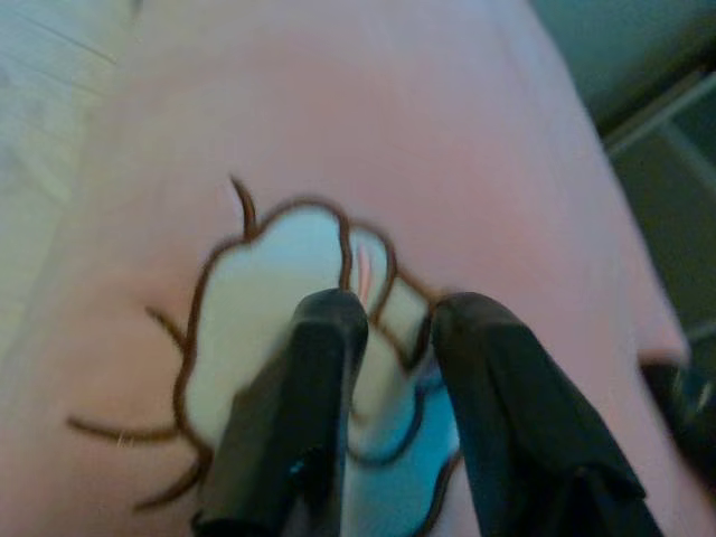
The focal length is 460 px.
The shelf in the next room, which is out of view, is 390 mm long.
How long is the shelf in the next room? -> 390 mm
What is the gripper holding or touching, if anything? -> Nothing clearly held; possibly touching the pink surface
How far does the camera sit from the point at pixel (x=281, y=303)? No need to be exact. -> 0.10 m.
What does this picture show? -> A close, blurry view of two dark gripper fingers over a pink, fabric-like surface with a brown-outlined design in white and blue.
